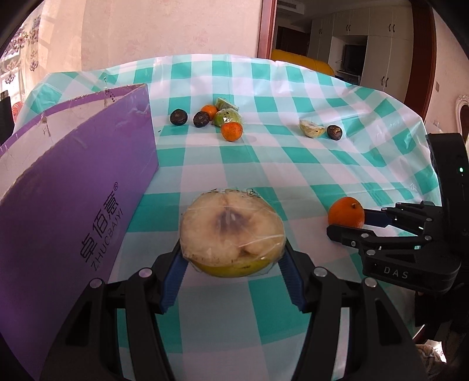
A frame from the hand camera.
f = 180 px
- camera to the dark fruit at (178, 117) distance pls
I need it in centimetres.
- 35.9 centimetres.
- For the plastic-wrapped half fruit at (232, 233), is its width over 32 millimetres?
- Yes.
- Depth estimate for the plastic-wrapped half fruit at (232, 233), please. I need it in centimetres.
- 9.5 centimetres.
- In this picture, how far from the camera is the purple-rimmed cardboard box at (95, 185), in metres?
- 0.100 metres.
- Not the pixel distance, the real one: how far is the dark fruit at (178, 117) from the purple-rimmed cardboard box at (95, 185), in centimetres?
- 30.7 centimetres.
